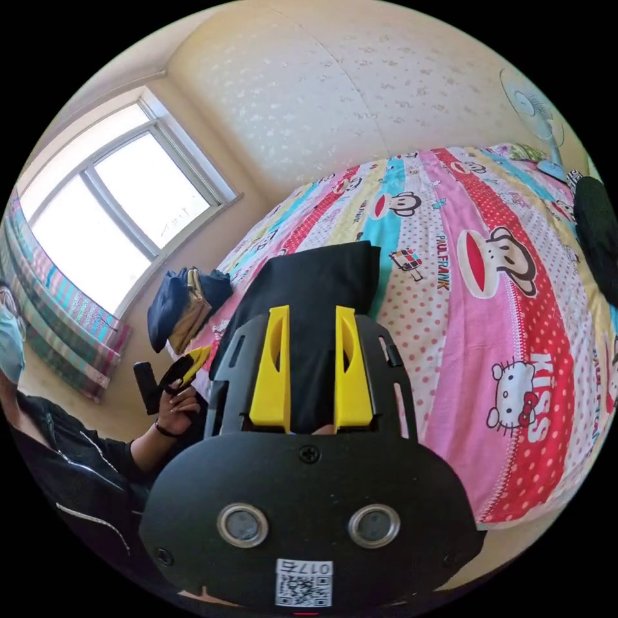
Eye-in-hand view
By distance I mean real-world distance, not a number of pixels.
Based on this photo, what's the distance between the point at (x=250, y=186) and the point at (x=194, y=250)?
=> 0.887 m
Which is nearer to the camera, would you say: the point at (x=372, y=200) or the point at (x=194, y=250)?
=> the point at (x=372, y=200)
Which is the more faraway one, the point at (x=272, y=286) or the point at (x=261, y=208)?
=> the point at (x=261, y=208)
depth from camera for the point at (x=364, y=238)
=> 0.424 m
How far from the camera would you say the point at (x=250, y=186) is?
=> 1.488 m
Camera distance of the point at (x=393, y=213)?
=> 0.438 m
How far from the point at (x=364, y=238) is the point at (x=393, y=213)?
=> 0.141 m
